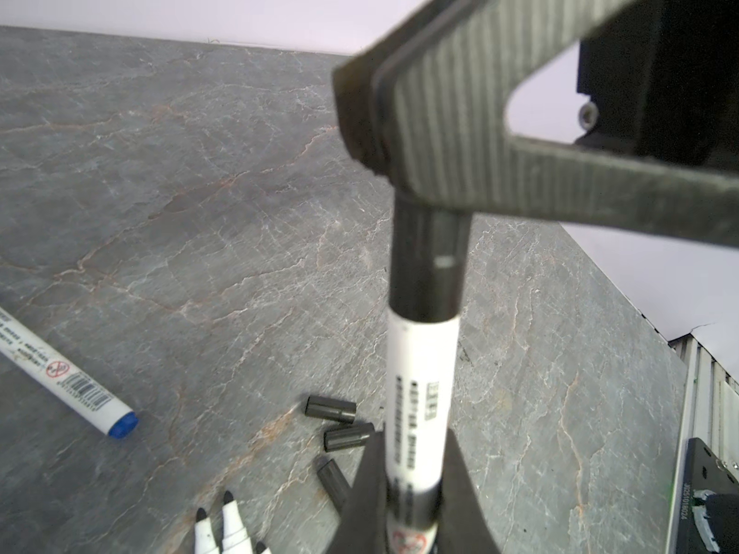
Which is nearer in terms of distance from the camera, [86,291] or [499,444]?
[86,291]

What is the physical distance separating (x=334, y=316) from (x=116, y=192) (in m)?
0.191

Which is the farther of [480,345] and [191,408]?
[480,345]

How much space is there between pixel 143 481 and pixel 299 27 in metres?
0.539

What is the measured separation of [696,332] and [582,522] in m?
0.460

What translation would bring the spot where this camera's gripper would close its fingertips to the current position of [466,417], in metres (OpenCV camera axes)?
(0.076, 0.066, 0.173)

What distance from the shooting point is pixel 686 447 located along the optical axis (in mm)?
345

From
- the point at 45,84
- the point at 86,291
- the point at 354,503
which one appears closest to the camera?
the point at 354,503

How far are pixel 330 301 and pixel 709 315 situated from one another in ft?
2.065

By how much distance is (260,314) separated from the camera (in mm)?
254

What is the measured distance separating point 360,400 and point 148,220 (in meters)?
0.210

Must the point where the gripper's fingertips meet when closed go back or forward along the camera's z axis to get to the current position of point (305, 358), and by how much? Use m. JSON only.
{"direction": "forward", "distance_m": 0.154}

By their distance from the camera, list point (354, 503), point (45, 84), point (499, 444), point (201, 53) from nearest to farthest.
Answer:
point (354, 503)
point (499, 444)
point (45, 84)
point (201, 53)

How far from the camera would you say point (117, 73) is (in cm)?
32.8

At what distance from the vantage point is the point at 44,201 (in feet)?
0.804

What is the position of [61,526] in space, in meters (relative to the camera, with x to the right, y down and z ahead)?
(-0.147, 0.112, 0.171)

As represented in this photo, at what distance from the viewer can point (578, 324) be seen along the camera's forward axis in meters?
0.387

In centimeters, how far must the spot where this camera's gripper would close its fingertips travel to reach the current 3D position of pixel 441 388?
5.0

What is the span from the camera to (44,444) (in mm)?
184

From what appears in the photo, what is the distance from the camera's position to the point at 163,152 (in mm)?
300

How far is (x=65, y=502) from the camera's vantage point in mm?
175

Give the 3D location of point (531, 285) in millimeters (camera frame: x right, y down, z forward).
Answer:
(216, 10, 392)

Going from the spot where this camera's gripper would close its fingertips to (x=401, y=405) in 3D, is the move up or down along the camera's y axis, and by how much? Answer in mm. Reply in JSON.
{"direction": "up", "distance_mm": 28}

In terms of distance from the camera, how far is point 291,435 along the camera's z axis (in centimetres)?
21.9

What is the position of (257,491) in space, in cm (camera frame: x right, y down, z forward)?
(-6.6, 12.1, 19.9)

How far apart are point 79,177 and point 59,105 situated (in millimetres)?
78

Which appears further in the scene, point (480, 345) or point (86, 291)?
point (480, 345)
